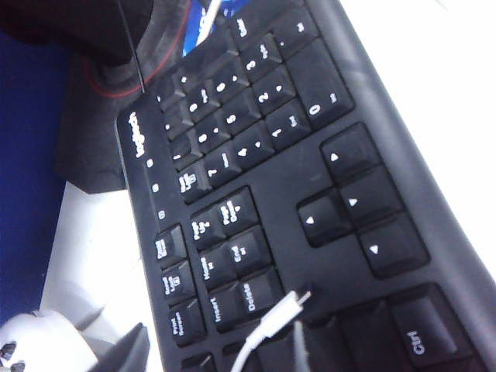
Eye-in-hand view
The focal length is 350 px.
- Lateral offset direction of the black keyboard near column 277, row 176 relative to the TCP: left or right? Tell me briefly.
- Confirmed: right.
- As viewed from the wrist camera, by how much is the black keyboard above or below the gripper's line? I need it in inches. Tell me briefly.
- About 0.5 inches up.
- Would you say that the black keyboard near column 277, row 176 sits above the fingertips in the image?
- Yes.
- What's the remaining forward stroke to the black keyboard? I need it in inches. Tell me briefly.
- About 2.6 inches along the axis.
